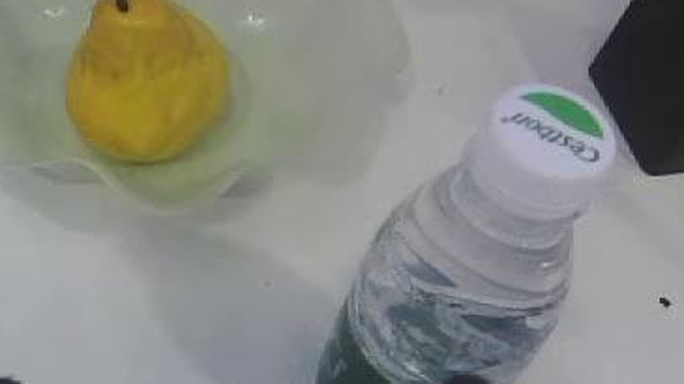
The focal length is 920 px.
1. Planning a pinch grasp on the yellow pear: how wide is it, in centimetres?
Around 6.7 cm.
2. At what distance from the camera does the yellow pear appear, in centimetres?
Around 37.7 cm.
